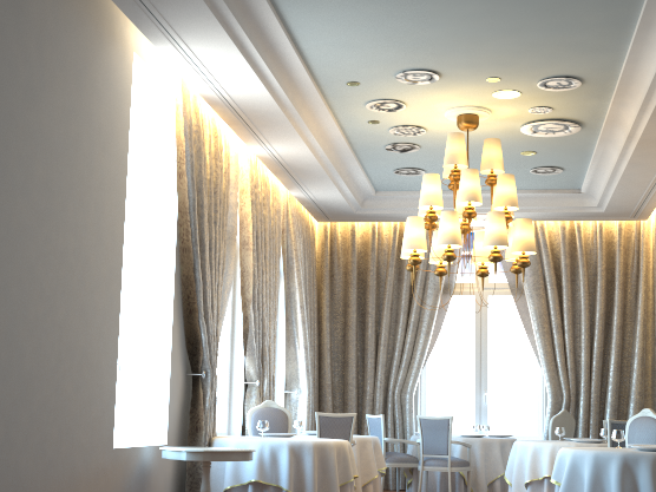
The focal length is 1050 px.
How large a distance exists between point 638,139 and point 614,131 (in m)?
0.49

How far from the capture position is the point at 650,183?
13.1 meters

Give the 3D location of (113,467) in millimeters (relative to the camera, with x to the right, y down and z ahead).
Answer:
(-1712, 1774, 8314)

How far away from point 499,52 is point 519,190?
570 centimetres

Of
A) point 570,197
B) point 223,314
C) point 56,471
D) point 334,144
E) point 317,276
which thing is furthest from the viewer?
point 317,276

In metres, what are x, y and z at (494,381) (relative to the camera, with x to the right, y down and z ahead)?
(3.56, 2.89, 22.23)

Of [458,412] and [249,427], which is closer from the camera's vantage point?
[249,427]

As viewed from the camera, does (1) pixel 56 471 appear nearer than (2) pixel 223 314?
Yes

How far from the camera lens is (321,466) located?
9.93 metres

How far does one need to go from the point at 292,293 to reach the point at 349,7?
6.75 metres

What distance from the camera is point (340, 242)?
16.4 meters

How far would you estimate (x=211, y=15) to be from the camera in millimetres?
8006

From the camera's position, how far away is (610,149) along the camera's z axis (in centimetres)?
1232

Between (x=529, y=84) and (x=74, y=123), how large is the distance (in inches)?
184

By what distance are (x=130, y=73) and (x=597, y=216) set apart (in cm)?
867

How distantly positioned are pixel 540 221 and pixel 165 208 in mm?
7518

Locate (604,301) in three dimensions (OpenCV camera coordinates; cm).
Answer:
(408, 82, 1540)

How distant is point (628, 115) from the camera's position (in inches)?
428

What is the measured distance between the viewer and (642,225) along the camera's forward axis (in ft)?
51.1

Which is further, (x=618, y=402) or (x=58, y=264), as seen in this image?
(x=618, y=402)

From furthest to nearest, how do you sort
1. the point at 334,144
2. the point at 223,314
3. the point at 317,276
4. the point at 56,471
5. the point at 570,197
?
1. the point at 317,276
2. the point at 570,197
3. the point at 334,144
4. the point at 223,314
5. the point at 56,471

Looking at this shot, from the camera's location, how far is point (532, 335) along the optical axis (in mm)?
15661

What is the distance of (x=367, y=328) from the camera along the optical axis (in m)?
15.9
